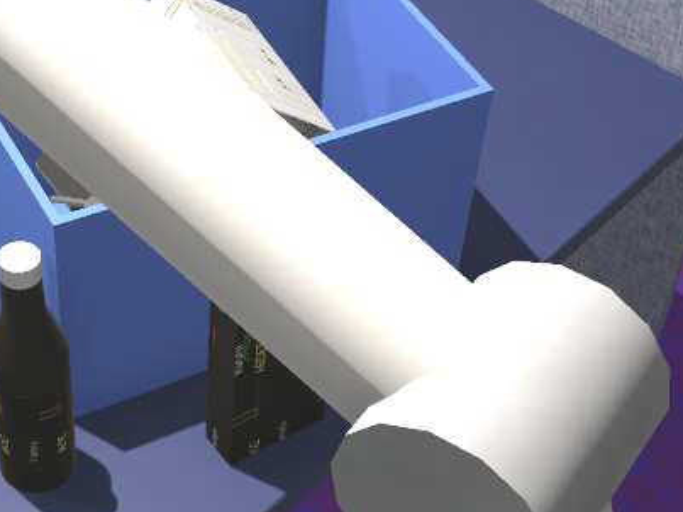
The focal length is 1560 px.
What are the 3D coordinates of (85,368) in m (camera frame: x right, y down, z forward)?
(-0.203, 0.089, 1.234)

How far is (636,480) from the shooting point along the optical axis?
2427 mm

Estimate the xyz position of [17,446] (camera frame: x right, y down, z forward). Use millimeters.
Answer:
(-245, 144, 1173)

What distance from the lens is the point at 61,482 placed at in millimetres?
1218

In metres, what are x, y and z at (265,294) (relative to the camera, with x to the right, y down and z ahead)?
(-0.030, 0.015, 0.612)

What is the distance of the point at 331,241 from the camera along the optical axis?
1.994 ft

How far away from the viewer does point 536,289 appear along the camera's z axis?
24.70 inches

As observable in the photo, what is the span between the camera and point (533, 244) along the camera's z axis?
1.460 m

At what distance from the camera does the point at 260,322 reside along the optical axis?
620 millimetres

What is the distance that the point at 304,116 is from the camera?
3.996 feet

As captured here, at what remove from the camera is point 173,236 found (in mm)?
621

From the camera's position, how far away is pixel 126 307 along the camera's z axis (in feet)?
3.971
